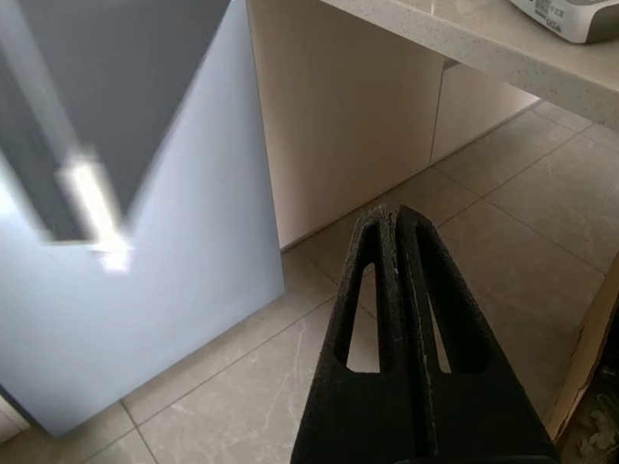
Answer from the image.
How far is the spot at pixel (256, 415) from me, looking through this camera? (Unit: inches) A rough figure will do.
44 in
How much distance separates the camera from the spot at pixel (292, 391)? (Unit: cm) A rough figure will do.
115 cm
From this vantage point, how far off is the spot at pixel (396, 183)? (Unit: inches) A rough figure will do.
60 in
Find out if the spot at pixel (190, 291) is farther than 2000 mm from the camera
no
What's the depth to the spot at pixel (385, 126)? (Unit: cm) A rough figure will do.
134 cm
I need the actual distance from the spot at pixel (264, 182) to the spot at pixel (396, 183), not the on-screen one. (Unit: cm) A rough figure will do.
60 cm
